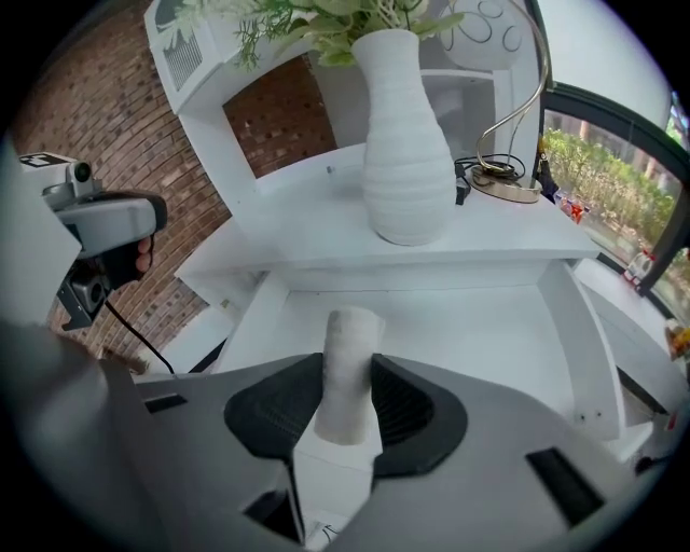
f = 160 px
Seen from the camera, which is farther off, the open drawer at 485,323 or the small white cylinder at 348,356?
the open drawer
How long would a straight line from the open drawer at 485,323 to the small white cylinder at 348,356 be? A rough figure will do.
0.24 metres
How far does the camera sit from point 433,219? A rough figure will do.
0.14 metres
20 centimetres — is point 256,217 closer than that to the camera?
no
